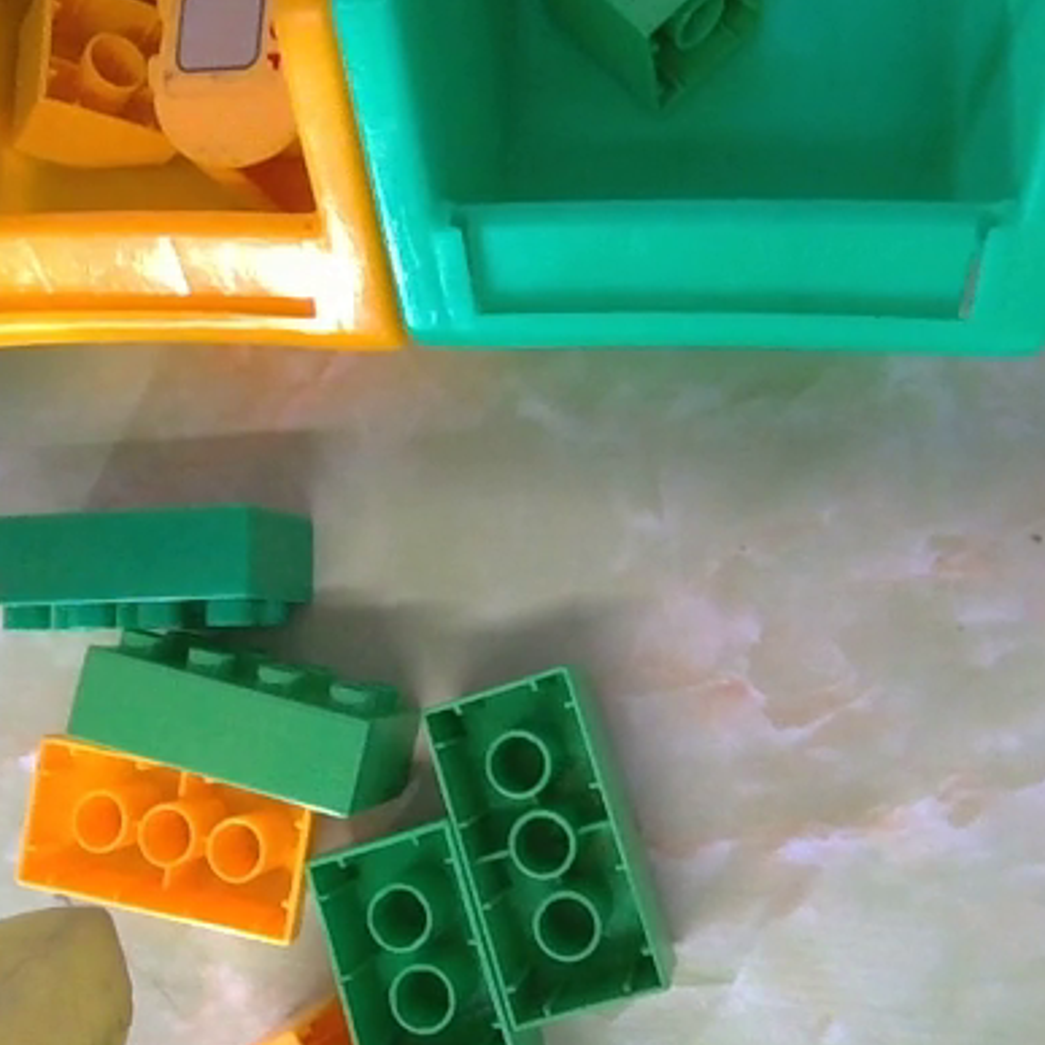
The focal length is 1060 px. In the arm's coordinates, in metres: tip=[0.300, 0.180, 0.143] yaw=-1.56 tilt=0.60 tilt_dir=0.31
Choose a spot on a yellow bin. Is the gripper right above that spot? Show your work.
Yellow bin: at (112, 279)
Spot straight below the gripper: (721, 795)
Error right in the picture ≈ -0.115 m
Error up in the picture ≈ 0.107 m
Picture right, in the arm's axes = (cos(yaw), sin(yaw)) = (cos(-1.56), sin(-1.56)) = (0.011, -1.000)
Picture up, in the arm's axes = (-sin(yaw), cos(yaw)) = (1.000, 0.011)
Move = error right × picture right + error up × picture up = -0.115 × (0.011, -1.000) + 0.107 × (1.000, 0.011) = (0.106, 0.116) m
New position = tip + move = (0.300, 0.180) + (0.106, 0.116) = (0.406, 0.296) m
Length of the move = √(0.106² + 0.116²) = 0.157 m
Lined up (within 0.02 m)? 0.157 ≥ 0.02, so no
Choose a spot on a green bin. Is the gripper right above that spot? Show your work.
Green bin: at (708, 265)
Spot straight below the gripper: (721, 795)
Error right in the picture ≈ 0.005 m
Error up in the picture ≈ 0.098 m
Picture right, in the arm's axes = (cos(yaw), sin(yaw)) = (cos(-1.56), sin(-1.56)) = (0.011, -1.000)
Picture up, in the arm's axes = (-sin(yaw), cos(yaw)) = (1.000, 0.011)
Move = error right × picture right + error up × picture up = 0.005 × (0.011, -1.000) + 0.098 × (1.000, 0.011) = (0.098, -0.004) m
New position = tip + move = (0.300, 0.180) + (0.098, -0.004) = (0.398, 0.176) m
Length of the move = √(0.098² + (-0.004)²) = 0.098 m
Lined up (within 0.02 m)? 0.098 ≥ 0.02, so no
